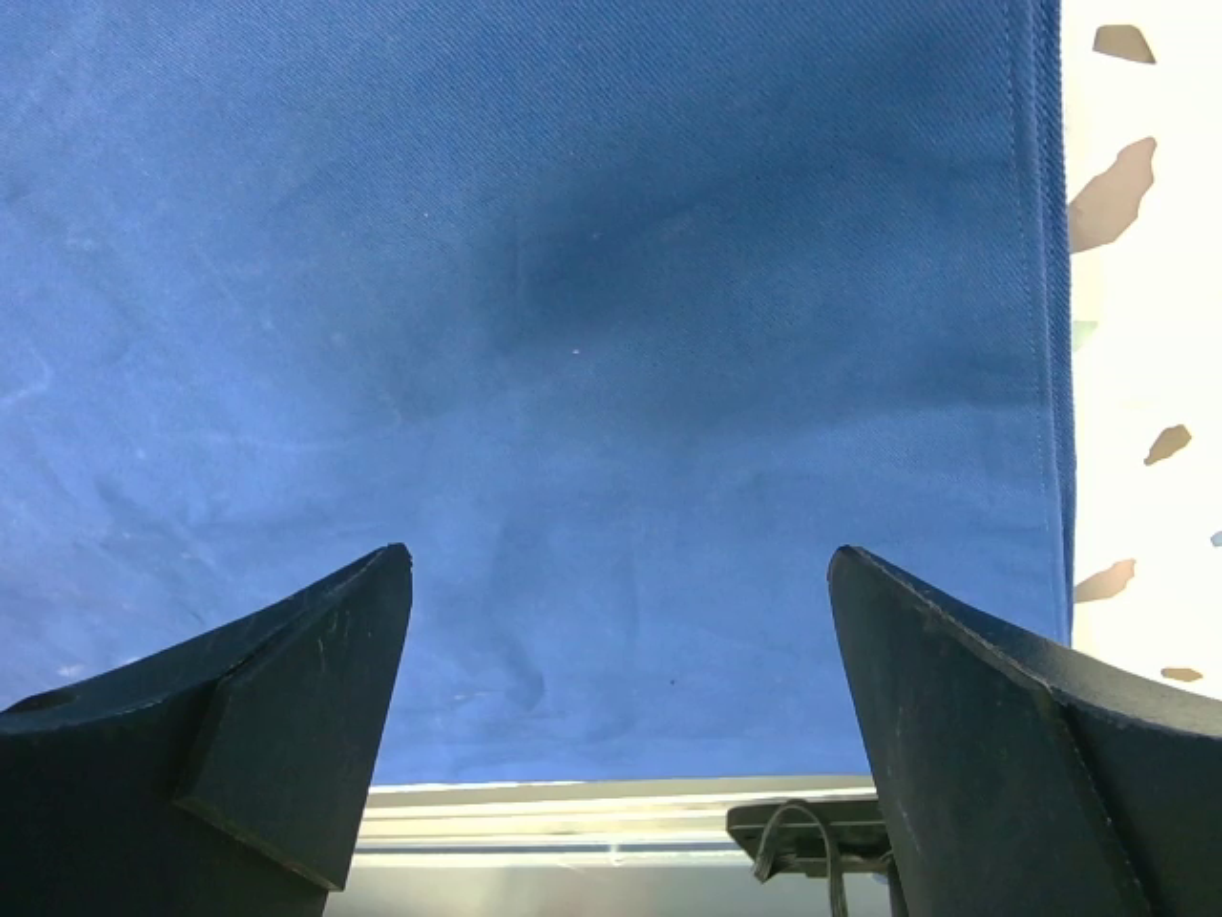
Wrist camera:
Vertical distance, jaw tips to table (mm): 45
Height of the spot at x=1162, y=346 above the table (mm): 0
